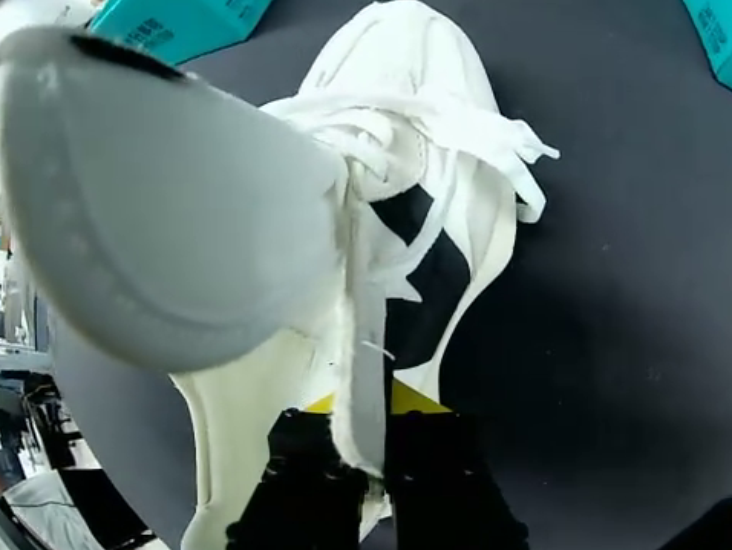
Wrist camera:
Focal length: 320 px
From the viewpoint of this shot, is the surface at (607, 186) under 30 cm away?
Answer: yes
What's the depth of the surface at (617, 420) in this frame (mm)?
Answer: 123 mm
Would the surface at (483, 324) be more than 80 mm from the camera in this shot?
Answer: yes
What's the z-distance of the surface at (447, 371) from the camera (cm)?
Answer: 16.2 cm
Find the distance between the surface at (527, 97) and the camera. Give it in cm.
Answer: 15.3 cm
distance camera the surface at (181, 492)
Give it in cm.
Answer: 24.7 cm
